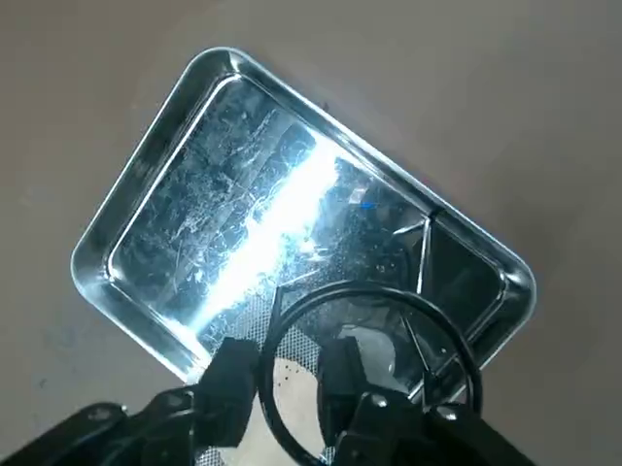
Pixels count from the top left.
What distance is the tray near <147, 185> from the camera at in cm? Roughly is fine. 27 centimetres.
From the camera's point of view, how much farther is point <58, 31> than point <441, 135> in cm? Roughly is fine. 4 centimetres.
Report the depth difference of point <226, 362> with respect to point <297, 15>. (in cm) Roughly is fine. -13 centimetres.
